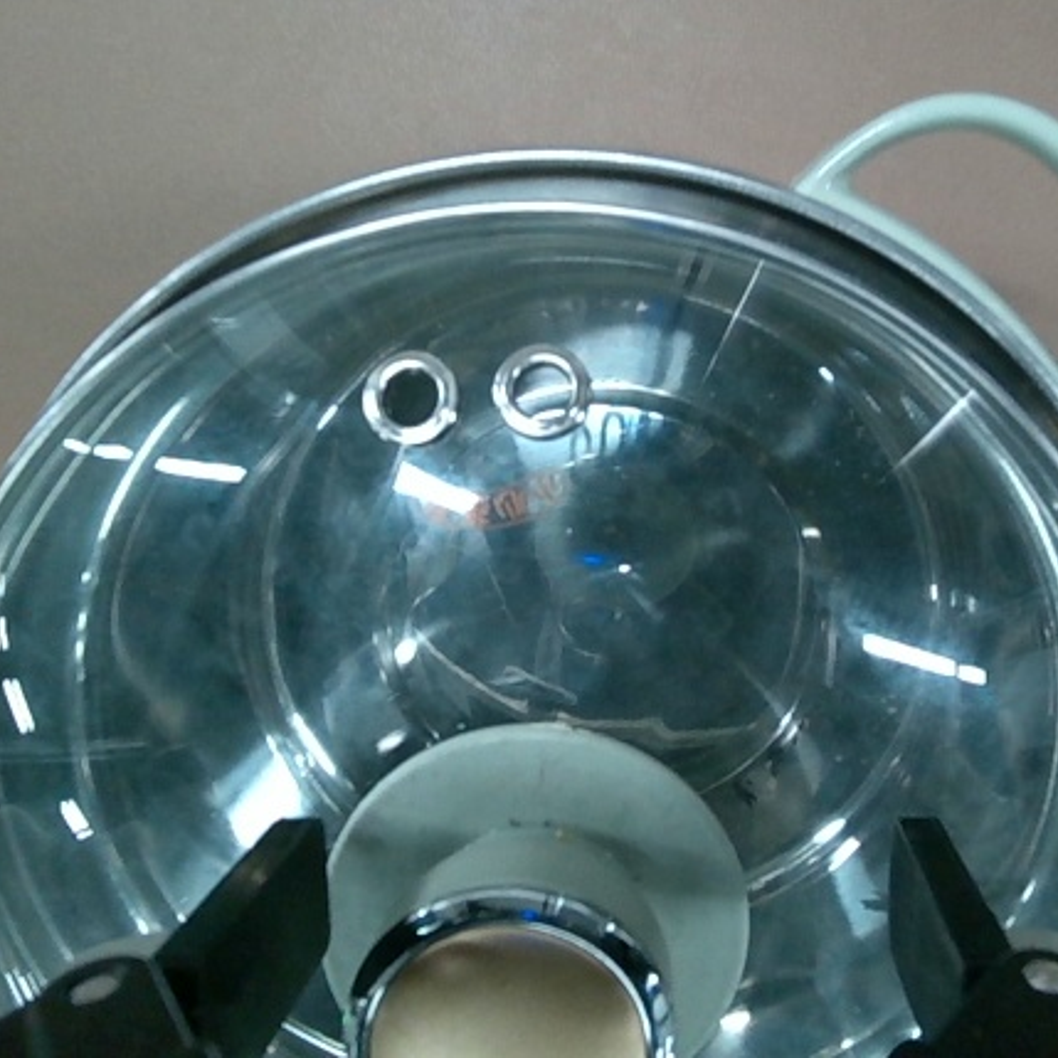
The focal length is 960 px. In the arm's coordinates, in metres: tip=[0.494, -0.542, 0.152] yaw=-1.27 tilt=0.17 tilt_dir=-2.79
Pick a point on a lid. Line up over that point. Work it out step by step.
Lid: pixel (541, 686)
Going straight down, the gripper lands at: (611, 838)
Offset right in the picture ≈ -0.015 m
Offset up in the picture ≈ 0.014 m
Picture right, in the arm's axes = (cos(yaw), sin(yaw)) = (cos(-1.27), sin(-1.27)) = (0.296, -0.955)
Picture up, in the arm's axes = (-sin(yaw), cos(yaw)) = (0.955, 0.296)
Move = offset right × picture right + offset up × picture up = -0.015 × (0.296, -0.955) + 0.014 × (0.955, 0.296) = (0.009, 0.018) m
New position = tip + move = (0.494, -0.542) + (0.009, 0.018) = (0.503, -0.524) m
Distance to move = √(0.009² + 0.018²) = 0.02012 m
Lined up to begin with (within 0.02 m)? 0.02012 ≥ 0.02, so no
